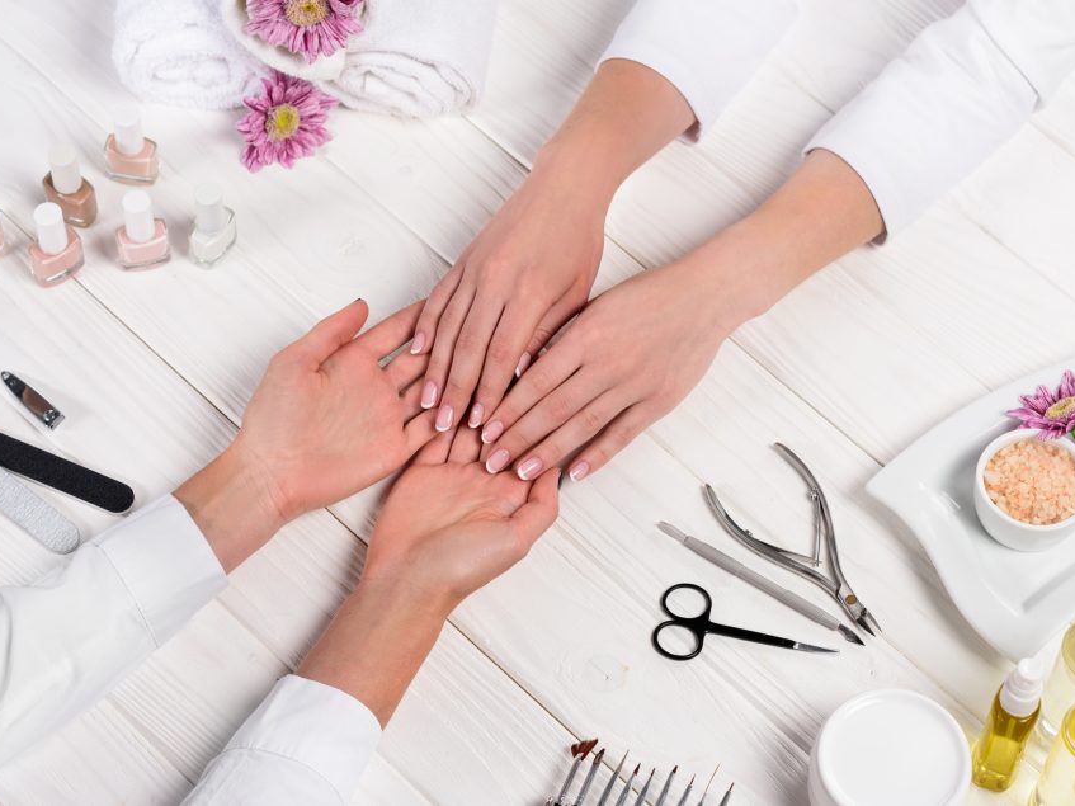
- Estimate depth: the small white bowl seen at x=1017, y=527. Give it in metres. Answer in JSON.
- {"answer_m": 1.097}
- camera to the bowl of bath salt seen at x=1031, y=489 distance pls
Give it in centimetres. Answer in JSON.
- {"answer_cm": 110.6}
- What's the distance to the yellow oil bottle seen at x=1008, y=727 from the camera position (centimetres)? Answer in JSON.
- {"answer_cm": 104.1}
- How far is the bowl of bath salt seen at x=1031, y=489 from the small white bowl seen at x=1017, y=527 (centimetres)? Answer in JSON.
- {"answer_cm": 2.3}
